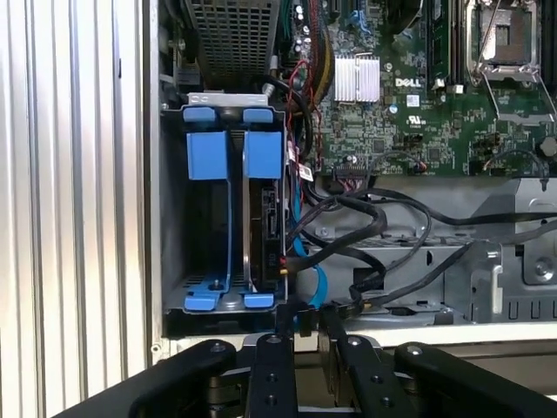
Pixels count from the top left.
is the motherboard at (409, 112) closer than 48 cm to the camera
Yes.
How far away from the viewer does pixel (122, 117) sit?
33.6 cm.
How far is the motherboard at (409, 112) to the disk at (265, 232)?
22.8 cm.
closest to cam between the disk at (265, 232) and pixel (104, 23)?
The disk at (265, 232).
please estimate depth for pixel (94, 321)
33.4 cm.
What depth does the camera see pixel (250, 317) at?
19.6 cm.
